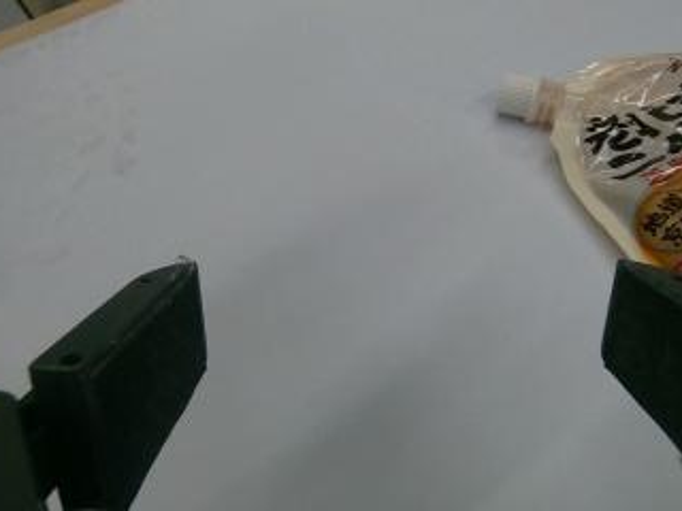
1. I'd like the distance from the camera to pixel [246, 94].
26 centimeters
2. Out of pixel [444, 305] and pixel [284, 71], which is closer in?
pixel [444, 305]
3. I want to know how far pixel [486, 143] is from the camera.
21 centimeters
